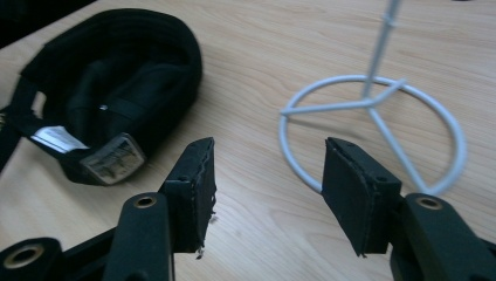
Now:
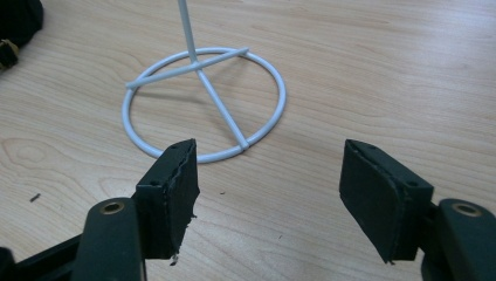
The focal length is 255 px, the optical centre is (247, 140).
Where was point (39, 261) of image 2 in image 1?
on the gripper
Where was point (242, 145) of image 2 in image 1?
hidden
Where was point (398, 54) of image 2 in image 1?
out of view
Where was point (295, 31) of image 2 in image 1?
[454, 59]
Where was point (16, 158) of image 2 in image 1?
hidden
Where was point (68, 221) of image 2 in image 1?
[248, 251]
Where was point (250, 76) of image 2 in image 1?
[411, 112]
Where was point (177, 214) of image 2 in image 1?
on the gripper
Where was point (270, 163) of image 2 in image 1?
hidden
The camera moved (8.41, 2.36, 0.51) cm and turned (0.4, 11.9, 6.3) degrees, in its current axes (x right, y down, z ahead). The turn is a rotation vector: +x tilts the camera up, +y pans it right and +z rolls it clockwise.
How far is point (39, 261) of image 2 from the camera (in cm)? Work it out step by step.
Match in image 1: it moves with the camera, so can't triangulate
Depth by eye ~ 5.7 cm
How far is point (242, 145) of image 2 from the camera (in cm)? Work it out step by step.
Match in image 1: hidden, so can't triangulate
Depth by eye ~ 17.4 cm
